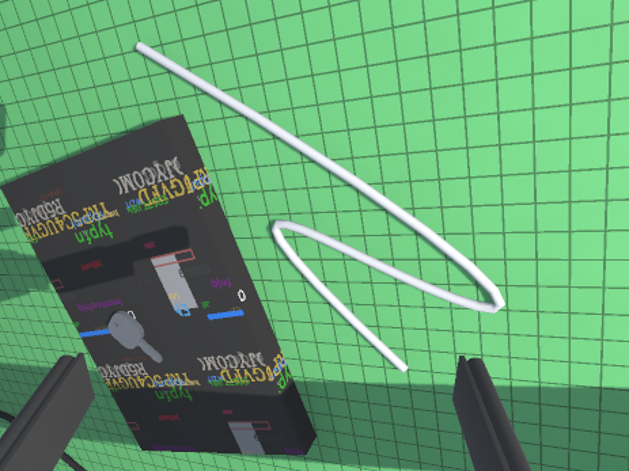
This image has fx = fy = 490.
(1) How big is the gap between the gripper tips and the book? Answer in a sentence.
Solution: The distance separating the book from the fingertips is 0.208 m.
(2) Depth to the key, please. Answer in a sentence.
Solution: In this image, the depth of the key is roughly 0.327 m.
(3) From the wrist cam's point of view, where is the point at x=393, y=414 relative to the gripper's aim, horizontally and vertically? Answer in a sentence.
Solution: To center the point at x=393, y=414 on the tool axis, the gripper moves 0.052 m to the right and 0.152 m down.
